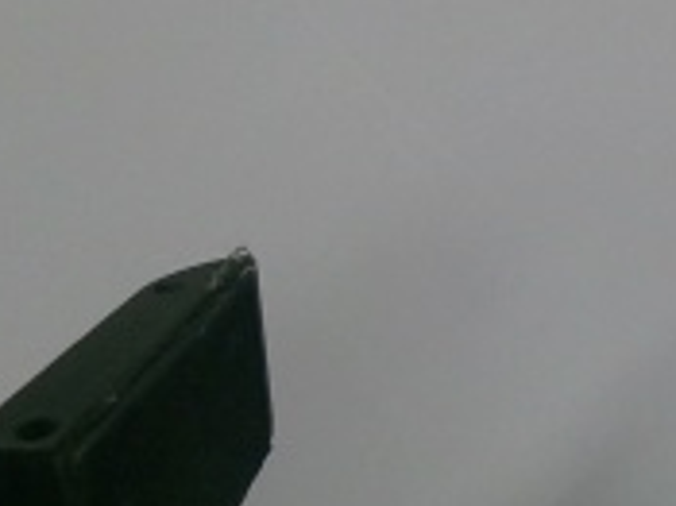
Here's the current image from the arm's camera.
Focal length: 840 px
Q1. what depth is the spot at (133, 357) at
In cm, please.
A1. about 7.9 cm

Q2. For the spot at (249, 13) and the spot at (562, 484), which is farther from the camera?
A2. the spot at (249, 13)

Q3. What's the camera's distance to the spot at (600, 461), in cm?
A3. about 15.9 cm

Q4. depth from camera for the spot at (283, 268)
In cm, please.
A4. about 20.8 cm

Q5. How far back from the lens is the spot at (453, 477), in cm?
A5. about 16.4 cm

